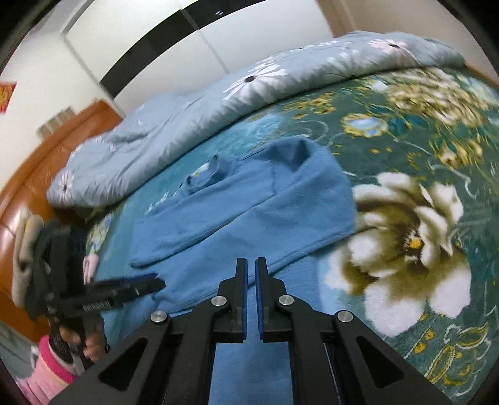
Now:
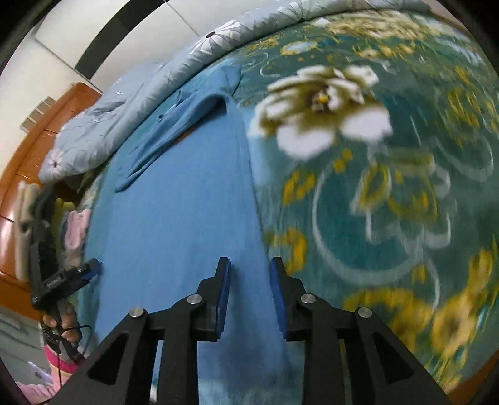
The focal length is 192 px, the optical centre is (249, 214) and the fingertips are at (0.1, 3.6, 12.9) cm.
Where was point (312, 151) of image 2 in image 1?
[400, 329]
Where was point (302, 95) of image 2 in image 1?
[390, 228]
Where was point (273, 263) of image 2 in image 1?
out of view
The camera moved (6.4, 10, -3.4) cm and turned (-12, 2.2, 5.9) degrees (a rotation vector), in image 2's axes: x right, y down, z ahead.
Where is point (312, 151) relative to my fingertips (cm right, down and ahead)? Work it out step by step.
Same point in image 1: (400, 329)
Lens distortion: too large to triangulate
Estimated depth ~ 13.9 cm
Right of the camera ~ 5.0 cm
Down from the camera ~ -4.9 cm
Offset = (right, down, depth) - fingertips = (5.0, -4.9, 13.9) - (0.1, 3.6, 12.9) = (4.9, -8.5, 1.0) cm
Between the fingers? no
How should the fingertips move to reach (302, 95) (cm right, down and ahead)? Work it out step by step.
Same point in image 1: (390, 228)
Lens distortion: too large to triangulate
Estimated depth ~ 17.3 cm
Right of the camera ~ 5.8 cm
Down from the camera ~ -12.9 cm
Offset = (right, down, depth) - fingertips = (5.8, -12.9, 17.3) - (0.1, 3.6, 12.9) = (5.7, -16.5, 4.4) cm
Between the fingers? no
